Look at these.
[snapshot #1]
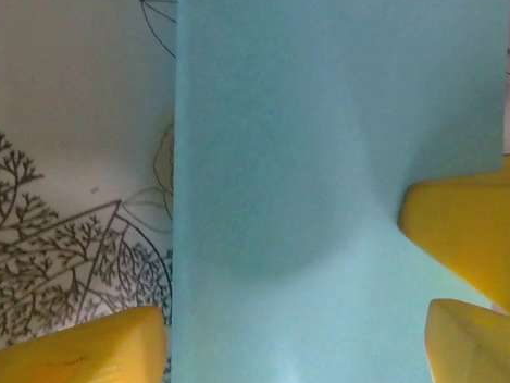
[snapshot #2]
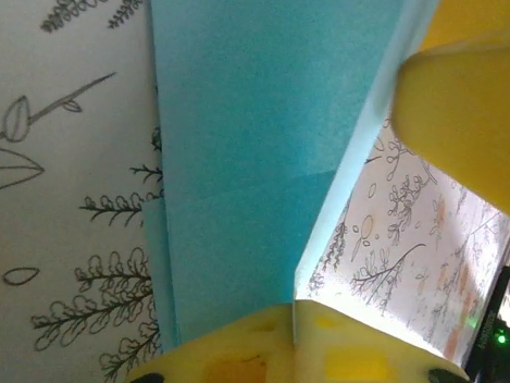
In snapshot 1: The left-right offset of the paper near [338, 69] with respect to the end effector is 1cm right.
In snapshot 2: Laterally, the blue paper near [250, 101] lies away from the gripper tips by 1cm left.
